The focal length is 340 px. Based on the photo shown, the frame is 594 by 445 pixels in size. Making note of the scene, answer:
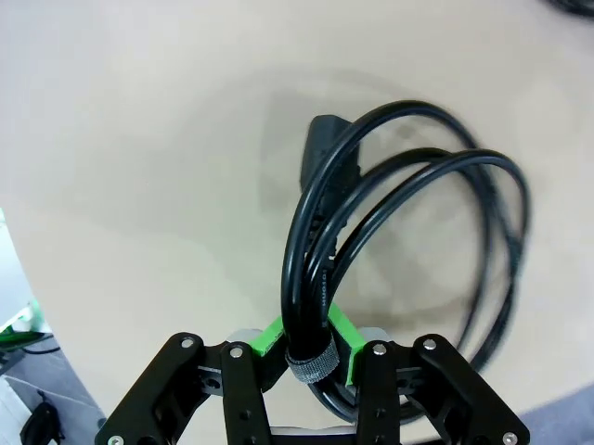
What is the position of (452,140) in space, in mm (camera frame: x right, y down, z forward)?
(81, -49, 159)

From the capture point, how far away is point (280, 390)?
0.754 ft

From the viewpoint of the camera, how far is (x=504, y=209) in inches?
6.75

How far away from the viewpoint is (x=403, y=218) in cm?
17.7

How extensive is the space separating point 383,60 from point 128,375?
11.40 inches

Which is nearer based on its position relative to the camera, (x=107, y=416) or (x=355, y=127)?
(x=355, y=127)

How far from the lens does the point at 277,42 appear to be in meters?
0.15

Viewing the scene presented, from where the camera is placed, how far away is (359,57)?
14.7 cm

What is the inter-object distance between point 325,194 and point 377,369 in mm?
69

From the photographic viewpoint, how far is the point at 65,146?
0.17 m

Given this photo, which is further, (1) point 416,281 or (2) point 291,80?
(1) point 416,281

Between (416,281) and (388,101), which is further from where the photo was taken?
(416,281)

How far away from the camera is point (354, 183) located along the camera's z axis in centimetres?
13.8

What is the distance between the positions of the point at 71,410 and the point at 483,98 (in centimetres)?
263.3

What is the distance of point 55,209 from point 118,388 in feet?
0.55

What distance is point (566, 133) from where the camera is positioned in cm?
15.0

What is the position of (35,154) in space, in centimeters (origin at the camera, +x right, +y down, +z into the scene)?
(-18.0, -5.4, 17.2)
